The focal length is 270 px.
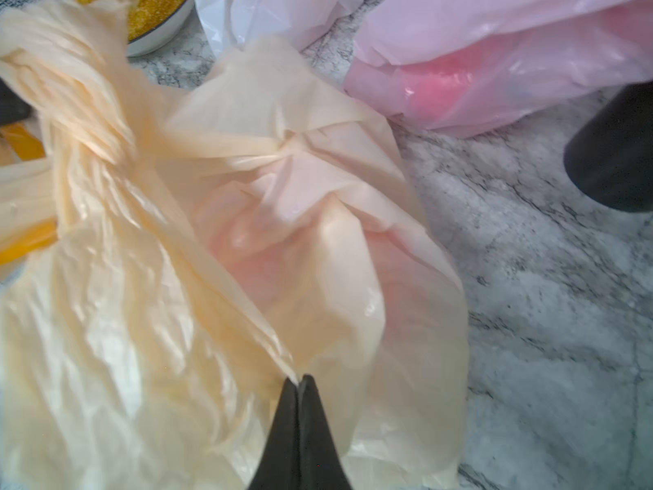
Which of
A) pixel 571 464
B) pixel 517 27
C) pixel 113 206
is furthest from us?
pixel 571 464

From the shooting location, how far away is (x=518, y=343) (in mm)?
219

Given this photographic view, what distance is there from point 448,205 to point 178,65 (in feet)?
1.256

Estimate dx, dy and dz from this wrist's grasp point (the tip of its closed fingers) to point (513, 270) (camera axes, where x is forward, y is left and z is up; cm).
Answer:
(14.1, -15.8, 2.9)

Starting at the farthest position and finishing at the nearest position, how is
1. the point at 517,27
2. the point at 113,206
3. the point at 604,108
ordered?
the point at 604,108 > the point at 517,27 > the point at 113,206

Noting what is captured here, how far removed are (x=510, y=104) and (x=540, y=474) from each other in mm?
230

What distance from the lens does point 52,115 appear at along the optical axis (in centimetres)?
8.3

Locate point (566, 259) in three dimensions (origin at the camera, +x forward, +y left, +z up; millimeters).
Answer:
(237, -189, -10)

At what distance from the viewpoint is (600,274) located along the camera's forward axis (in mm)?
232

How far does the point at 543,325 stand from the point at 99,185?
28.2cm

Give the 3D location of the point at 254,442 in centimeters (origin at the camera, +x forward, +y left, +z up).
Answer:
(9.5, 2.6, -6.4)

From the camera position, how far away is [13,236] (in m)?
0.080

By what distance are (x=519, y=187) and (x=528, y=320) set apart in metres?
0.109

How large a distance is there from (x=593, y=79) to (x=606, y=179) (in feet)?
0.315

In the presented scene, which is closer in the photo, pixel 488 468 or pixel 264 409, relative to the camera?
pixel 264 409

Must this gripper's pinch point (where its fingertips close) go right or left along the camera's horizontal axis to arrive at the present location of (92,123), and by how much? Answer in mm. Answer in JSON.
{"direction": "left", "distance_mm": 70}

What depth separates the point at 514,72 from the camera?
18.6cm

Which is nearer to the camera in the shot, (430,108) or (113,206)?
(113,206)

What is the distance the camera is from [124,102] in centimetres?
9.1

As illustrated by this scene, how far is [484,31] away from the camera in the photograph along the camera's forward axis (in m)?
0.149

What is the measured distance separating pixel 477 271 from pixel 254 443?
8.28 inches

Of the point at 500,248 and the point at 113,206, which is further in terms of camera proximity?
the point at 500,248

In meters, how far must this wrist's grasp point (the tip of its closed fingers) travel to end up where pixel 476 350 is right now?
0.172

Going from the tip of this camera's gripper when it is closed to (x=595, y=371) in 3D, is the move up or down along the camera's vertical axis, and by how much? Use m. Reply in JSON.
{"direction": "down", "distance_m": 0.033}

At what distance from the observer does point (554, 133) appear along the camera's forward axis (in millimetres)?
275

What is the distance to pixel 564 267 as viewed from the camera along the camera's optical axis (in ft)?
0.772

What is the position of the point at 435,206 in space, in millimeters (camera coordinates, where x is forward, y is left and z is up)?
(260, -98, 34)
